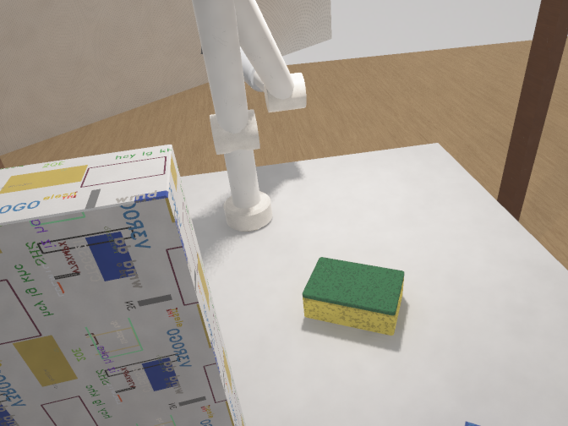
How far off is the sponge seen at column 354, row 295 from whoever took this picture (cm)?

about 47.5 cm

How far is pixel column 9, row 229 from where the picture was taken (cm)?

about 18.8 cm

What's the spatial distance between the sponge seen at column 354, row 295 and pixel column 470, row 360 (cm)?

about 13.8 cm

